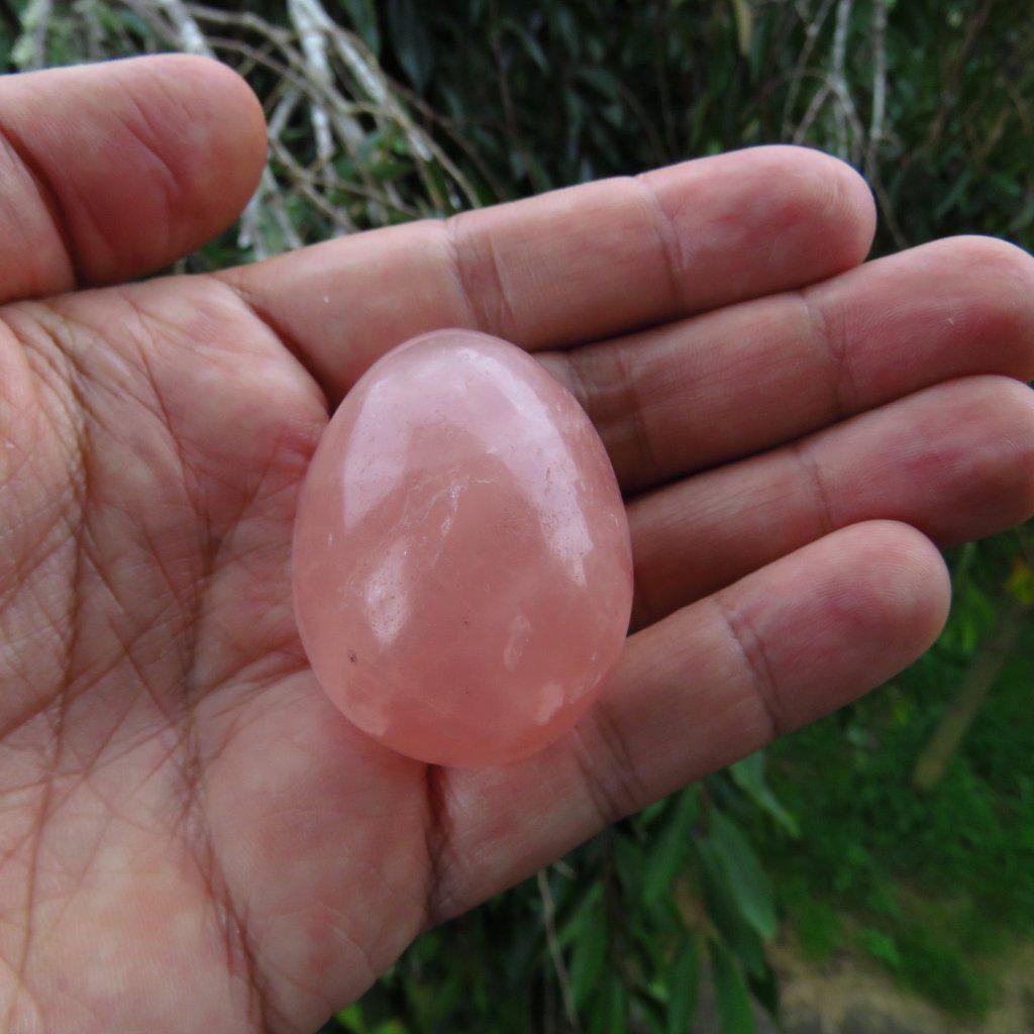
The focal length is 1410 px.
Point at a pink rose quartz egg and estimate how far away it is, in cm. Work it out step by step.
Pixel: (461, 553)
Endpoints: (452, 330), (471, 764)
Apparent span = √((471 - 452)² + (764 - 330)²) = 434 px
True span ≈ 4.9 cm
Distance = focal length × true span / apparent span = 1410 × 4.9 / 434 = 15.9 cm
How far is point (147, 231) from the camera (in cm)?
17.8
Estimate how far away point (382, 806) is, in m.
0.169
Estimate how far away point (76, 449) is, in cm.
17.2
